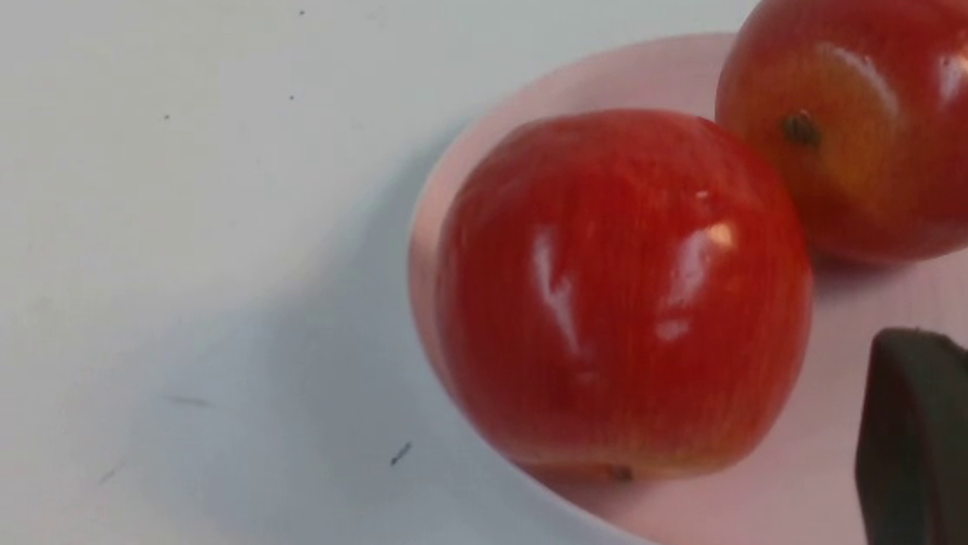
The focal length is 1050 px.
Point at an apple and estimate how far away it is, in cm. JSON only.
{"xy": [627, 280], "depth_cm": 19.1}
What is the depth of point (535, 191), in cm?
19.9
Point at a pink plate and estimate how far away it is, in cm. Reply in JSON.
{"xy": [776, 511], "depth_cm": 23.7}
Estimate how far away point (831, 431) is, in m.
0.251
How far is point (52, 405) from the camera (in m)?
0.265
